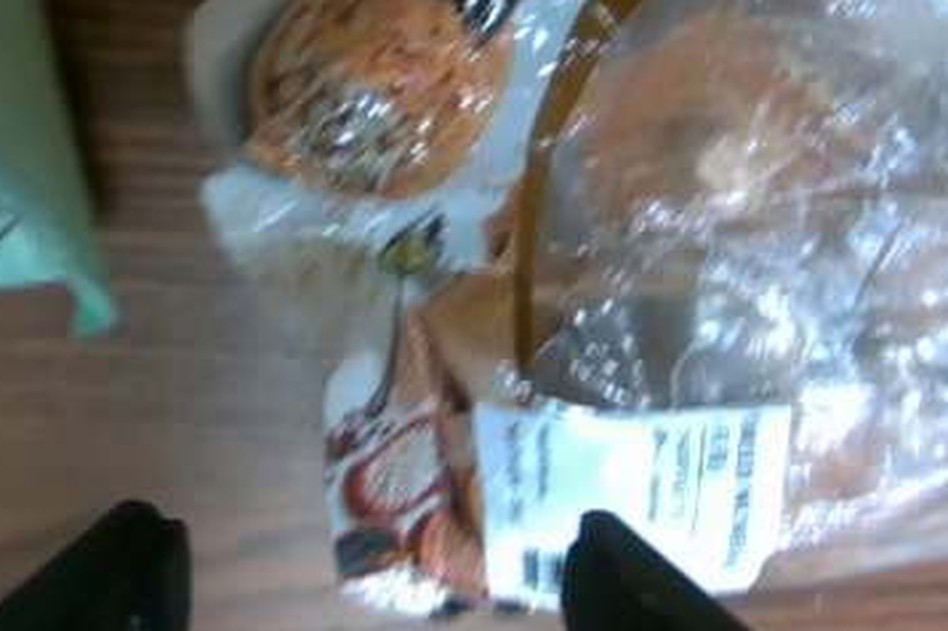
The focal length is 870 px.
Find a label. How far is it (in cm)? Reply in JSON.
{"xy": [645, 496], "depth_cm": 11.4}
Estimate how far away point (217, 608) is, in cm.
18.4
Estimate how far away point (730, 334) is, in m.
0.102
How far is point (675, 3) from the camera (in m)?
0.086
